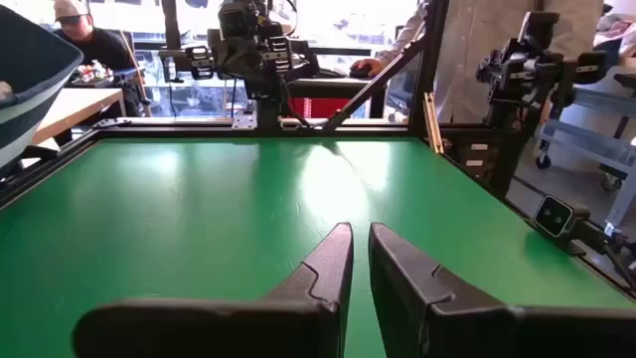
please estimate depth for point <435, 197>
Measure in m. 0.511 m
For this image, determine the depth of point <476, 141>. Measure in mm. 813 mm
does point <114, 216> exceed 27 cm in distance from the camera yes
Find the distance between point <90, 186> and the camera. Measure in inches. 18.5 in
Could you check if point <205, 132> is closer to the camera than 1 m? yes
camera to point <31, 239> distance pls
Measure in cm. 35.0 cm
